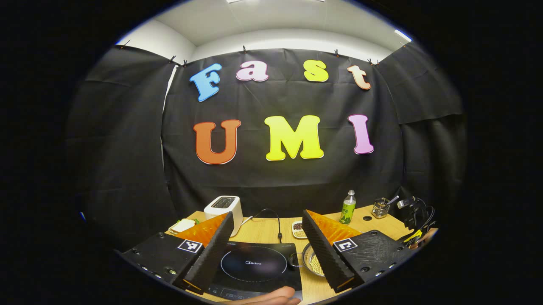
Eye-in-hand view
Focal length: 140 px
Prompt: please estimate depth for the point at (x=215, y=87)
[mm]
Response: ~715 millimeters

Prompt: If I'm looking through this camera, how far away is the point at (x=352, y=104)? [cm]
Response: ~74.4 centimeters

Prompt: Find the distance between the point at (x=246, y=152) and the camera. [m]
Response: ~0.740 meters

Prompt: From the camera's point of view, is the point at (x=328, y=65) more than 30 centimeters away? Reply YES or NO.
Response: YES

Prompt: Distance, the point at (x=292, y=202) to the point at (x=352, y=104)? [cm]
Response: ~82.4 centimeters

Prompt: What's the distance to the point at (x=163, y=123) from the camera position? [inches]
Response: ~27.2 inches

